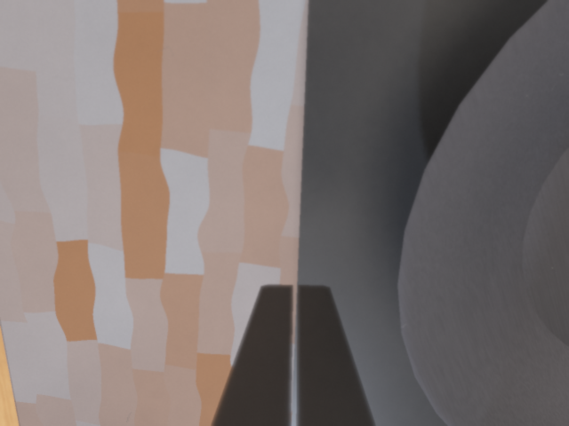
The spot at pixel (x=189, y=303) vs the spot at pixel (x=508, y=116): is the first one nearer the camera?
Nope.

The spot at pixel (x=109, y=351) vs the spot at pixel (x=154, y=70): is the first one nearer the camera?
Nope.

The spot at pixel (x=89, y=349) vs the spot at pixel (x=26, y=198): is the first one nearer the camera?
Nope.

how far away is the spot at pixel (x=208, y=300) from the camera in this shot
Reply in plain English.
The spot at pixel (x=208, y=300) has a depth from the camera of 14.9 cm.

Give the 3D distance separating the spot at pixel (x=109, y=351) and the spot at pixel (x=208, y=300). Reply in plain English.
Measured point to point, the spot at pixel (x=109, y=351) and the spot at pixel (x=208, y=300) are 4.1 cm apart.

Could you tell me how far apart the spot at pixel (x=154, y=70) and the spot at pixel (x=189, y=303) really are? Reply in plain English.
Going straight from the spot at pixel (x=154, y=70) to the spot at pixel (x=189, y=303) covers 7.1 cm.

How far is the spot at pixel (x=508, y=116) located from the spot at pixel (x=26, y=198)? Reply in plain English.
From the spot at pixel (x=508, y=116) to the spot at pixel (x=26, y=198) it is 12.8 cm.

